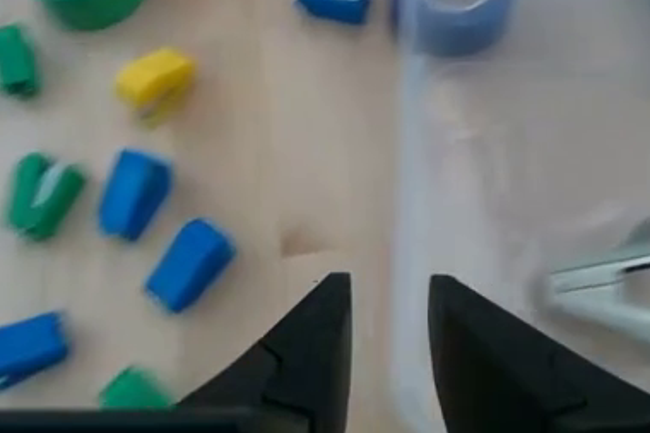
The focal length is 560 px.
**Loading items starting from the right side of the image, is the blue tape roll loaded after or before the metal stapler remover?**
after

**Should the gripper head right in the camera's view if it wants to get sideways closer to the metal stapler remover?**
yes

**Which of the image's two halves, left or right, should you print if you want the blue tape roll in the print?**
right

